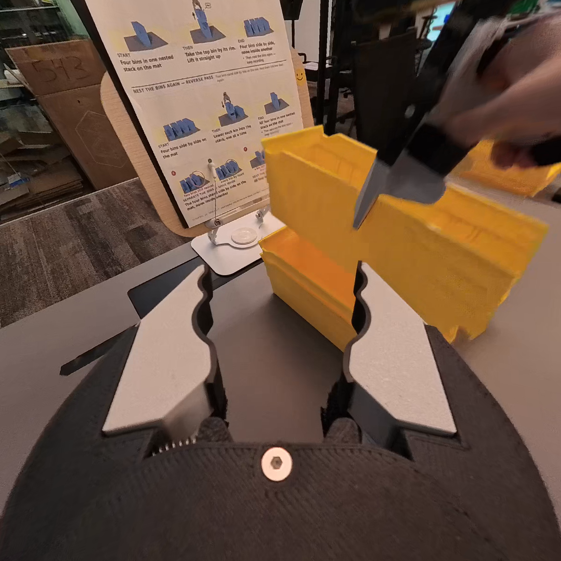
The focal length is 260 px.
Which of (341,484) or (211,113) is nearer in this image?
(341,484)

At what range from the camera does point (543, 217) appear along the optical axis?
2.058ft

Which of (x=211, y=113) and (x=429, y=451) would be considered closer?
(x=429, y=451)

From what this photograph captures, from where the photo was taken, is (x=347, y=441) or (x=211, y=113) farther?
(x=211, y=113)

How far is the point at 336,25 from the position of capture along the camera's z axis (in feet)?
6.92

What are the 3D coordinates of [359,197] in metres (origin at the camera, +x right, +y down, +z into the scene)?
(0.071, -0.074, 0.230)

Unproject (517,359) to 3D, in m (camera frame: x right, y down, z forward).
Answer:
(0.372, 0.123, 0.391)

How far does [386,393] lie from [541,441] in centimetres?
43.4

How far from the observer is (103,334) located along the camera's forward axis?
1.518 feet

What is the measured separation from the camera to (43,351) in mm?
446

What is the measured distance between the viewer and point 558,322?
429 mm

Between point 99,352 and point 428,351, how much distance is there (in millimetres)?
515

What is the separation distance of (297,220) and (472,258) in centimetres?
20.2

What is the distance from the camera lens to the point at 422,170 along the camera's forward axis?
0.642ft

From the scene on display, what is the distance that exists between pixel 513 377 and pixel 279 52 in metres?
0.63

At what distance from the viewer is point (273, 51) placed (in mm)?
427

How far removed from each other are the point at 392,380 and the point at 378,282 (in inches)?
2.06

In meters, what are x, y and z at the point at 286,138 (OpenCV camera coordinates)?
(0.008, -0.179, 0.325)

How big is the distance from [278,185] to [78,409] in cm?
31.5

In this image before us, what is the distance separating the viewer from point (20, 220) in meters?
2.11

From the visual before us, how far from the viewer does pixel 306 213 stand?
31.9cm
